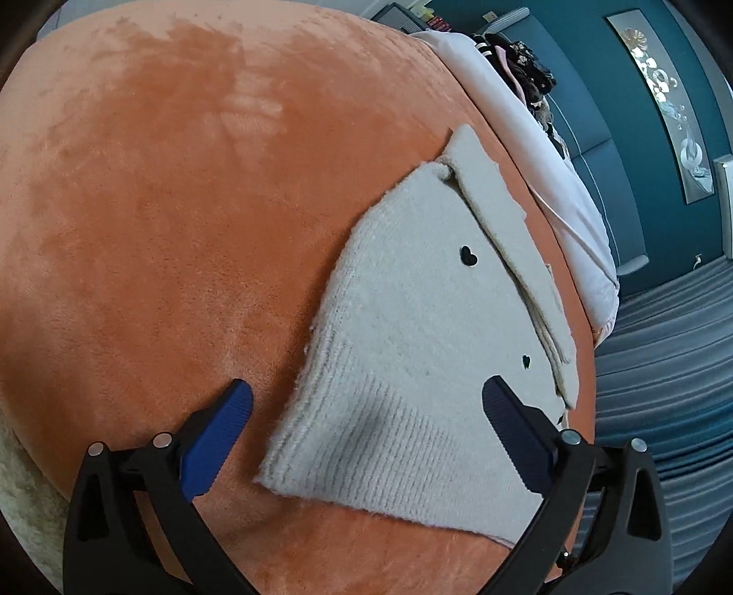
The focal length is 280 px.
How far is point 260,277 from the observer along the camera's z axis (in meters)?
0.120

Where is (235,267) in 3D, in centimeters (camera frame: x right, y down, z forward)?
(-5.7, -1.3, 11.2)

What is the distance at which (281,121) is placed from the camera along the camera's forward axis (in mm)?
149

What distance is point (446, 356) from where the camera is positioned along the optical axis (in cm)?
18.3

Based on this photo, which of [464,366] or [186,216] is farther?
[464,366]

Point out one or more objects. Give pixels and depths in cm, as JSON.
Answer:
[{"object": "orange bed cover", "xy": [160, 206], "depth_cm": 9.3}, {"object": "cream knit cardigan", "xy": [412, 330], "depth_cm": 16.4}, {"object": "black heart buttons", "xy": [467, 256], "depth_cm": 24.4}]

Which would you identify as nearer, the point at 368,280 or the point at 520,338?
the point at 368,280

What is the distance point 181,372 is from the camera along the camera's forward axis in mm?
86

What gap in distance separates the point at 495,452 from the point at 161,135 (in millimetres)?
325

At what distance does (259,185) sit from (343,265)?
62 millimetres

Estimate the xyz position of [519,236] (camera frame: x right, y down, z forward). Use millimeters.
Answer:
(247, -99, 396)

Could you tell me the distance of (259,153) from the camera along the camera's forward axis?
0.133 m

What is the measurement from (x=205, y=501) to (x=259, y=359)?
6.6cm

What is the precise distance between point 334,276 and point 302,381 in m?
0.055

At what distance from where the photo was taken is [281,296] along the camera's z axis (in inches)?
4.92

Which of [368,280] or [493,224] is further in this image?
[493,224]

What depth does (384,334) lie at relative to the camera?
145 mm

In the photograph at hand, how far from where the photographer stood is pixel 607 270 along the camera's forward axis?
1038 millimetres
